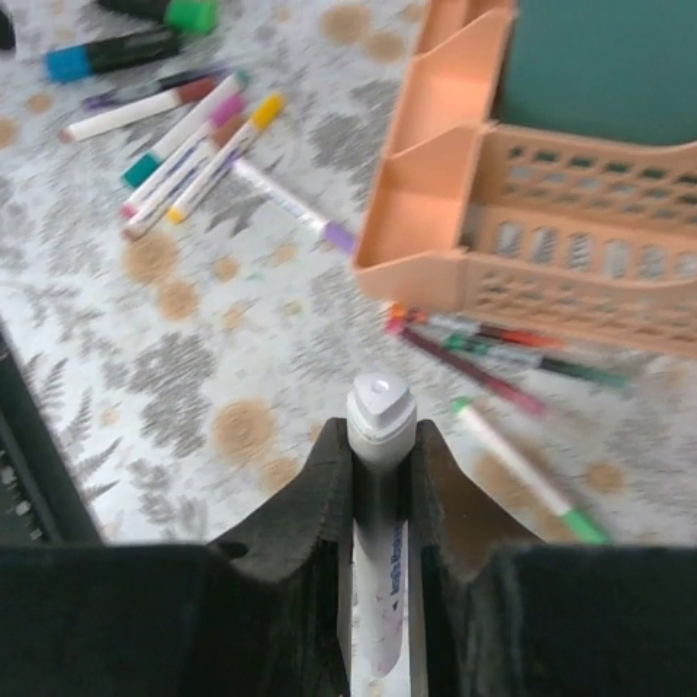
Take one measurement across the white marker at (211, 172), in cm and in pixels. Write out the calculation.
Real span ≈ 12.4 cm
Edge pixels: (170, 220), (280, 96)
Span in pixels = √((280 - 170)² + (220 - 96)²) = 166 px
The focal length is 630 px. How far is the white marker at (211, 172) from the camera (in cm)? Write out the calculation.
Distance from the camera = focal length × real span / span in pixels = 630 × 12.4 / 166 = 47.1 cm
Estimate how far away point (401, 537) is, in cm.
13.6
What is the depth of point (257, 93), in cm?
47.8
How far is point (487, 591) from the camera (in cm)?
4.2
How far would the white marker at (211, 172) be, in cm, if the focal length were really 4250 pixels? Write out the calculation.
Distance from the camera = focal length × real span / span in pixels = 4250 × 12.4 / 166 = 317.5 cm
